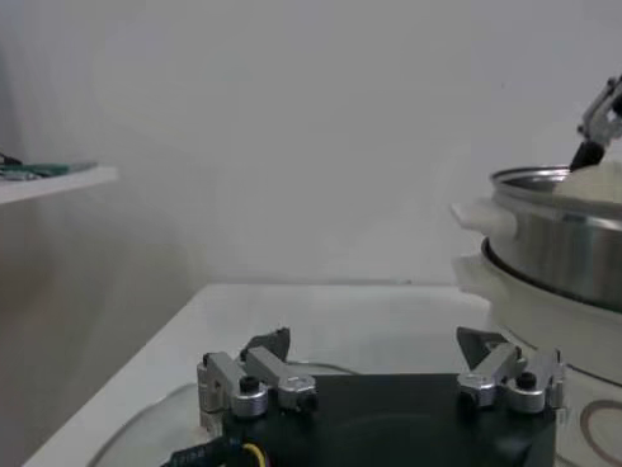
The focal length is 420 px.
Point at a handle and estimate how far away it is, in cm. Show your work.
Pixel: (480, 216)
Edge pixels: (454, 215), (516, 220)
Apparent span = √((516 − 454)² + (220 − 215)²) = 62 px
Real span ≈ 5.2 cm
Distance = focal length × real span / apparent span = 420 × 5.2 / 62 = 35.2 cm
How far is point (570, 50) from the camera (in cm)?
61.2
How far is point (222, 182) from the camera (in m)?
0.693
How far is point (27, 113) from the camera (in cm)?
68.2
